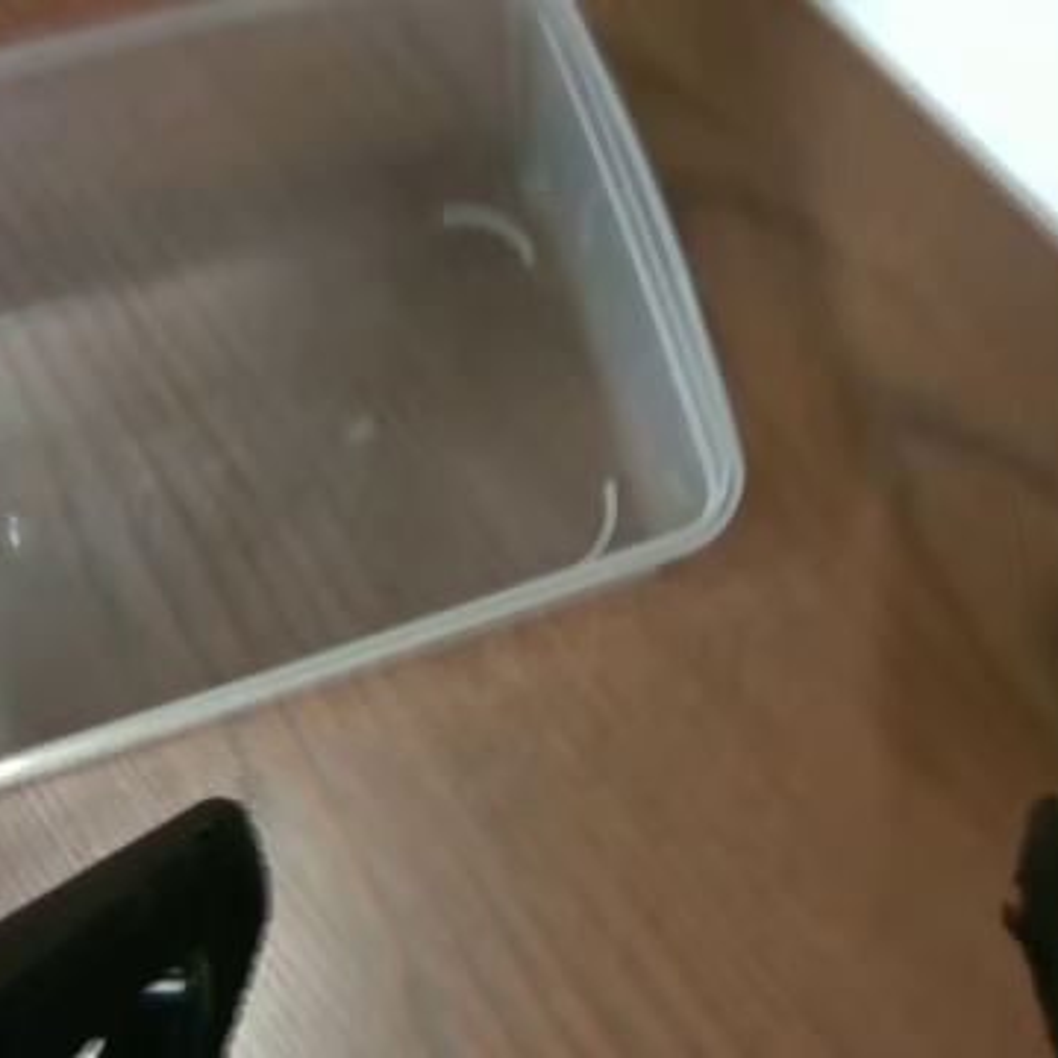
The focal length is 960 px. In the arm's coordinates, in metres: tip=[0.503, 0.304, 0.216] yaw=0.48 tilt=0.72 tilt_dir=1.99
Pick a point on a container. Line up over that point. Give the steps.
Container: at (210, 392)
Spot straight below the gripper: (591, 831)
Offset right in the picture ~ -0.137 m
Offset up in the picture ~ 0.147 m
Picture right, in the arm's axes = (cos(yaw), sin(yaw)) = (cos(0.48), sin(0.48)) = (0.887, 0.462)
Picture up, in the arm's axes = (-sin(yaw), cos(yaw)) = (-0.462, 0.887)
Move = offset right * picture right + offset up * picture up = -0.137 * (0.887, 0.462) + 0.147 * (-0.462, 0.887) = (-0.189, 0.067) m
Goal = tip + move = (0.503, 0.304) + (-0.189, 0.067) = (0.314, 0.371) m
Length of the move = sqrt((-0.189)**2 + 0.067**2) = 0.201 m
Lined up before moving (within 0.02 m)? 0.201 >= 0.02, so no
